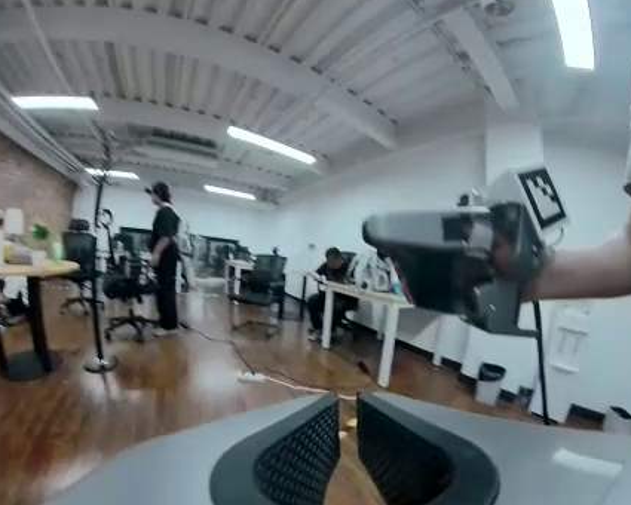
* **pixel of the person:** (165, 256)
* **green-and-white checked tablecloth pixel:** not in the image
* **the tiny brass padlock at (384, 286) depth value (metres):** tiny brass padlock not visible
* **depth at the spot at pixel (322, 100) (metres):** 2.29
